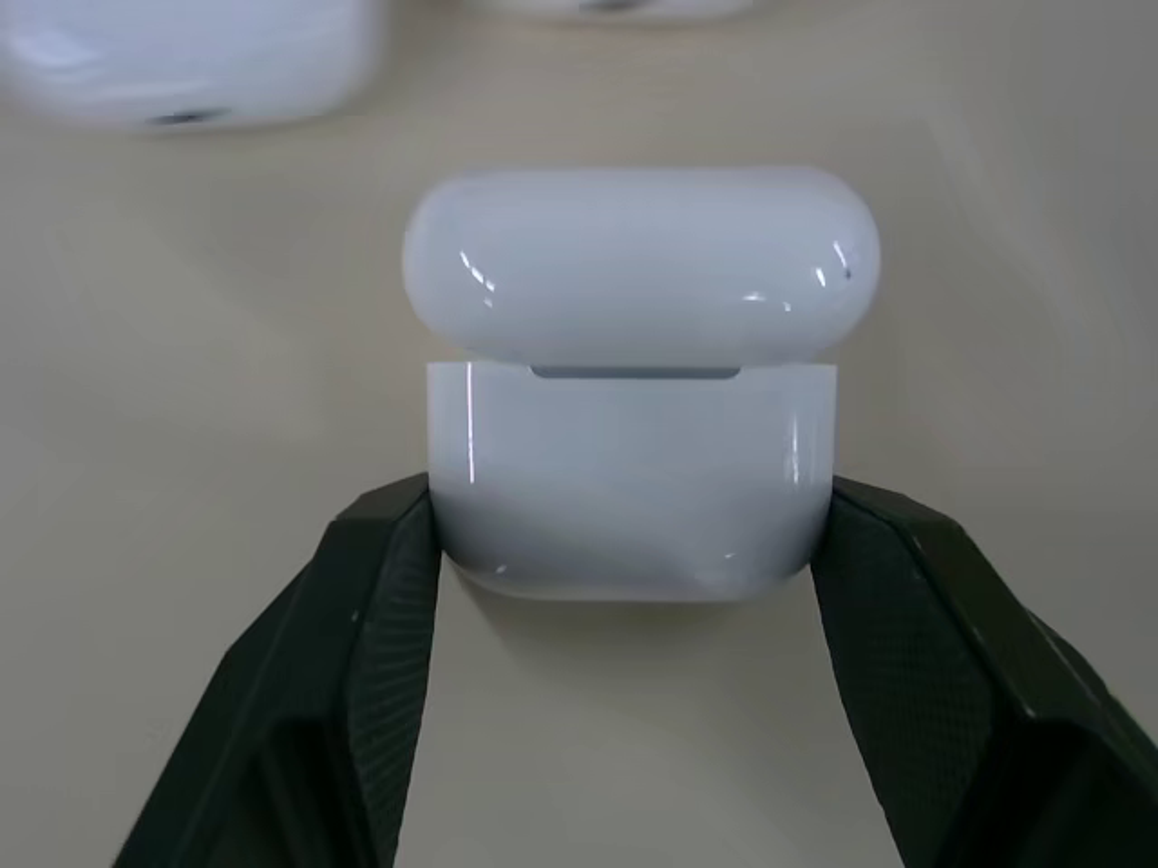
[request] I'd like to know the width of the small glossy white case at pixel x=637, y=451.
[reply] 4.7 cm.
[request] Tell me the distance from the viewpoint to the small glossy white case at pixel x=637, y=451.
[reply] 8.3 cm.
